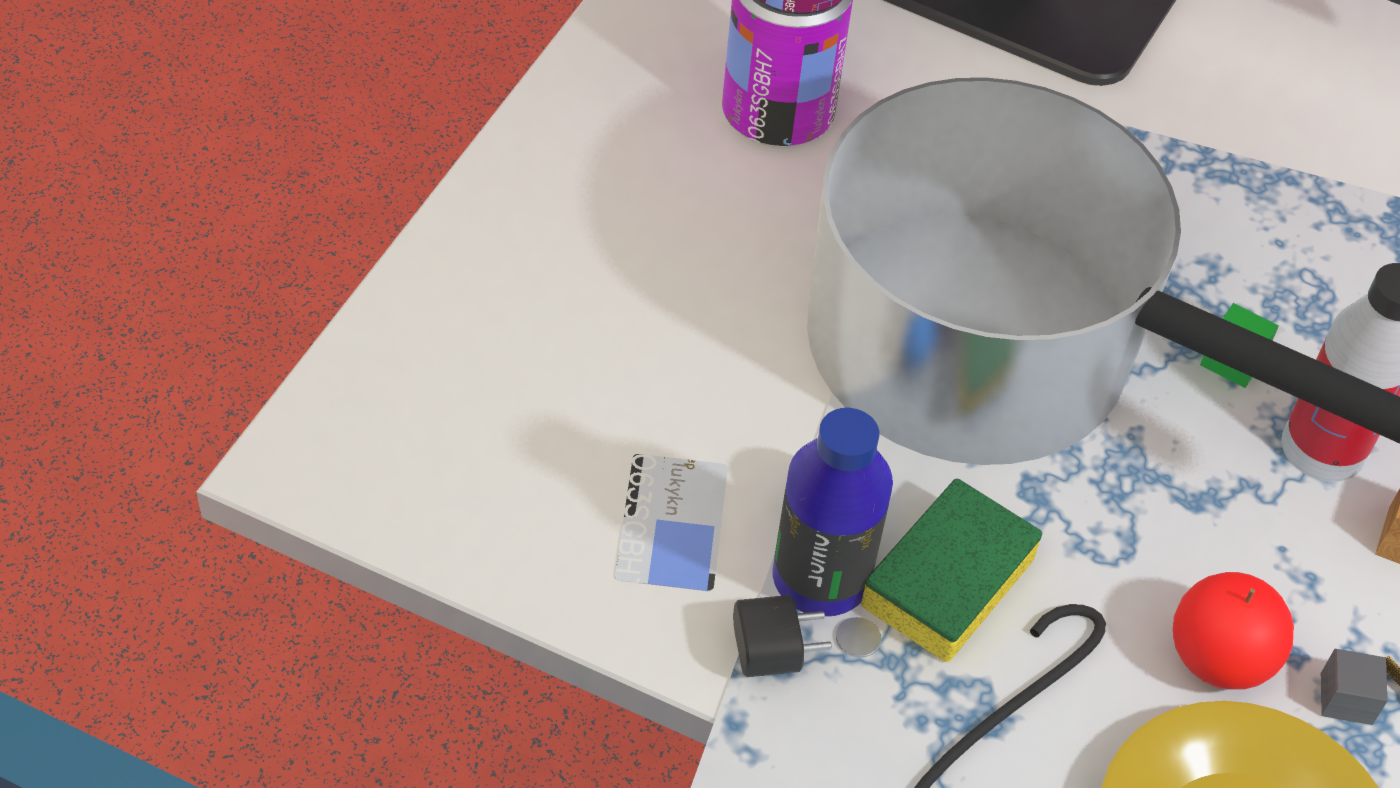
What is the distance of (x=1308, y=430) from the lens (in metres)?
1.189

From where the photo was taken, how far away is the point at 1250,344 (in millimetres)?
1102

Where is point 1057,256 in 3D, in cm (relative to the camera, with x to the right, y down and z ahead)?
(22.1, -8.5, 129.8)

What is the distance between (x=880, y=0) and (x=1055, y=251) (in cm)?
25.0

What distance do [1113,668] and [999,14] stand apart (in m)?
0.507

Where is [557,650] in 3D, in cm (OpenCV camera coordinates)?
(-7.5, 13.5, 110.9)

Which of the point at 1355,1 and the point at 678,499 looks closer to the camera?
the point at 678,499

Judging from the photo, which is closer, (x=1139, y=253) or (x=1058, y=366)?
(x=1058, y=366)

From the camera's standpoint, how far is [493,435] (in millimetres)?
1193

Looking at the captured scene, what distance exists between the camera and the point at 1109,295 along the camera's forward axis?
1280 mm

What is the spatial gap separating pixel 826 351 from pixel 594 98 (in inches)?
10.56

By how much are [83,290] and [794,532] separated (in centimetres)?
126.1

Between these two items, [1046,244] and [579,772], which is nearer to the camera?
[1046,244]

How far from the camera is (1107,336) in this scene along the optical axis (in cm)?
112.9

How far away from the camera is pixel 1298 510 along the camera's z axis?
119.4cm

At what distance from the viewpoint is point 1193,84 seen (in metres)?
1.411

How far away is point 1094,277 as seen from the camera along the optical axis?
50.76 inches
